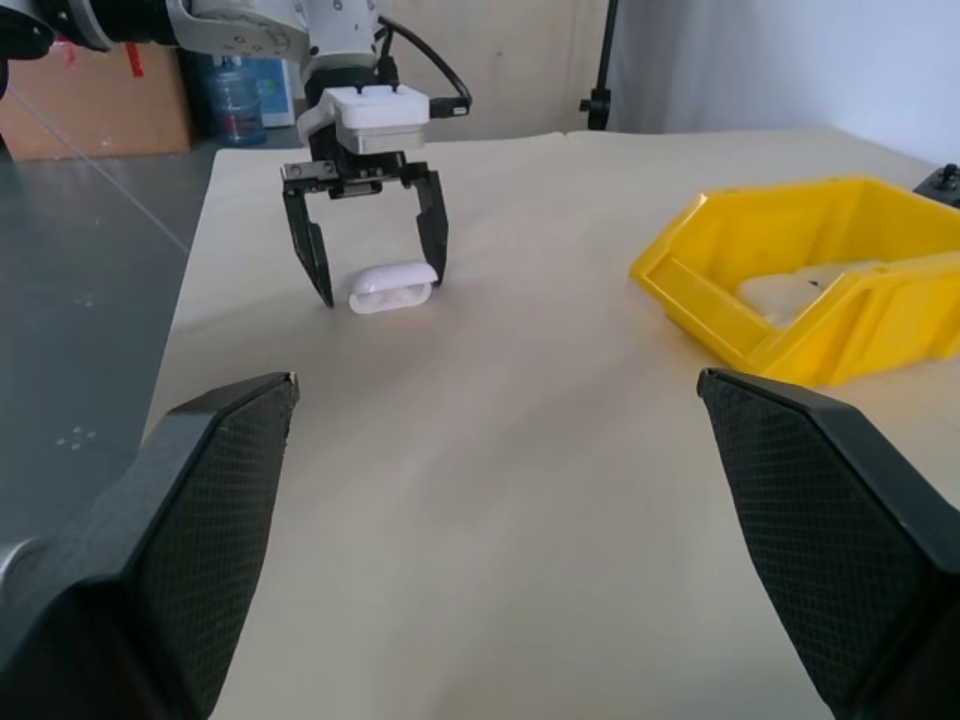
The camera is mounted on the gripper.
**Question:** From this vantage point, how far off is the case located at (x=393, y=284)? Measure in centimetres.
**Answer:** The camera is 38.9 cm from the case located at (x=393, y=284).

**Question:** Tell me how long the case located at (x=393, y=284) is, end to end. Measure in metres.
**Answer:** Around 0.059 m long.

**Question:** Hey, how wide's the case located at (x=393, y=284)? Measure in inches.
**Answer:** Approximately 1.2 in.

